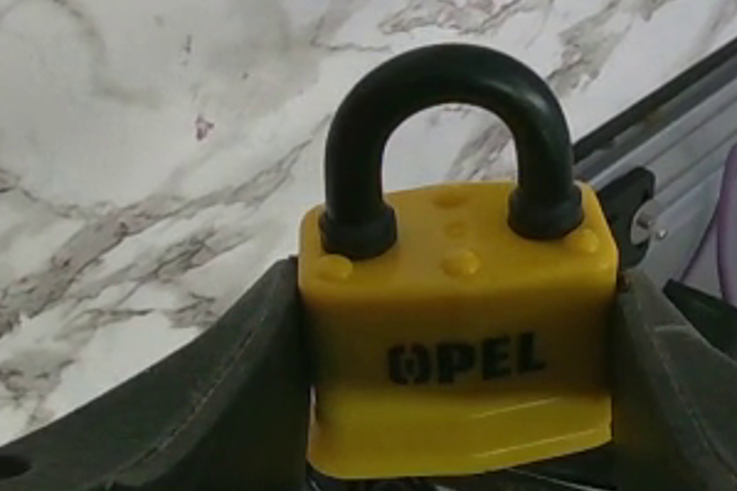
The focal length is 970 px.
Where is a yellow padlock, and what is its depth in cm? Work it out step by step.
Pixel: (457, 299)
Edge pixels: (298, 265), (616, 254)
Apparent span = sqrt((616 - 298)^2 + (265 - 254)^2) = 318 px
Physical span: about 4.3 cm
Depth = focal length * physical span / apparent span = 970 * 4.3 / 318 = 13.1 cm
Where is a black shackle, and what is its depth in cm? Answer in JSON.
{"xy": [449, 75], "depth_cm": 12.1}
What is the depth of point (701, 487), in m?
0.072
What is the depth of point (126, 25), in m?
0.291
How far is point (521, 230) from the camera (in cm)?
13.4
